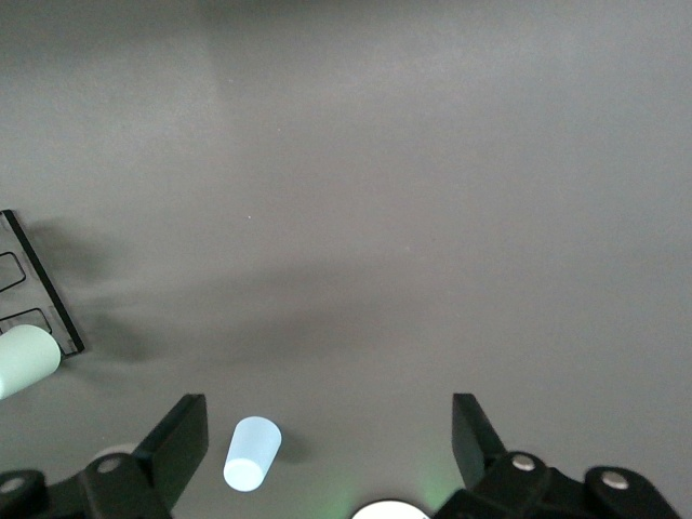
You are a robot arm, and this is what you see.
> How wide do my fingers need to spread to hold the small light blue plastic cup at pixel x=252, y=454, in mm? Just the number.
70
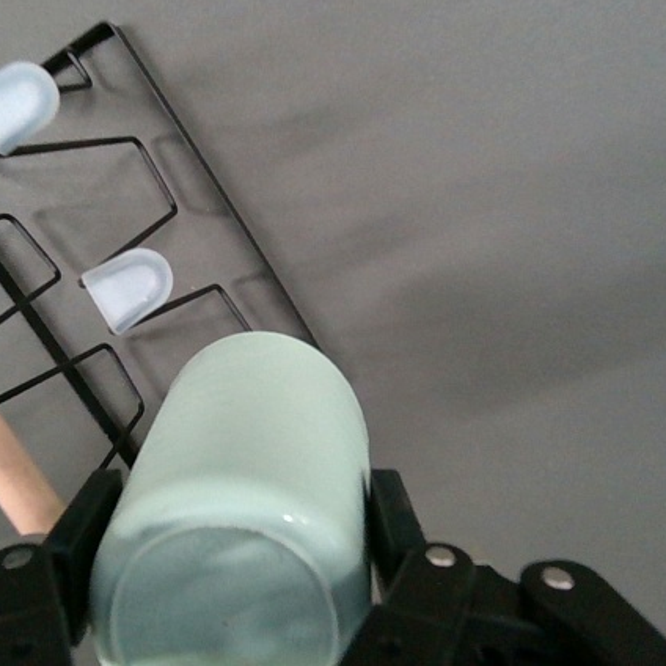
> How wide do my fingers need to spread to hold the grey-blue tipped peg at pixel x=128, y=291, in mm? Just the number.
27
